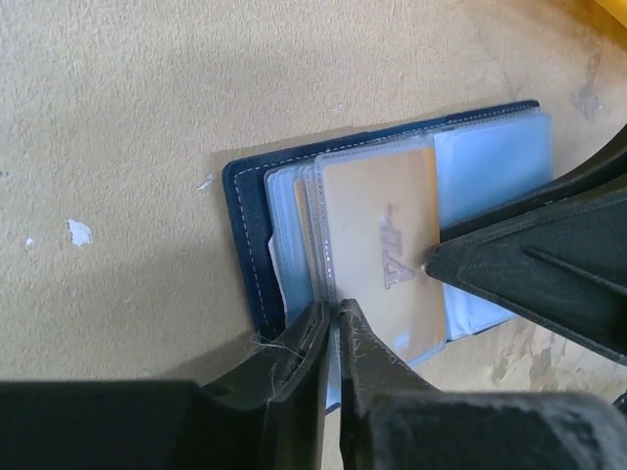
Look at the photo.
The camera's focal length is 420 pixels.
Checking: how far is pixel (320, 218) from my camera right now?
14.7 cm
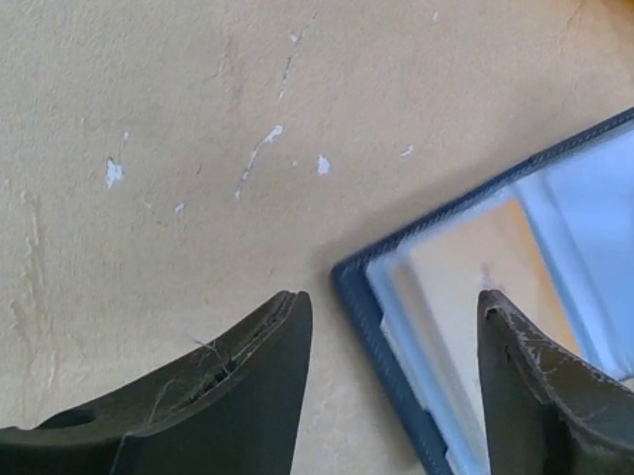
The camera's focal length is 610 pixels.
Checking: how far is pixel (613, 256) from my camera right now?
22.6 cm
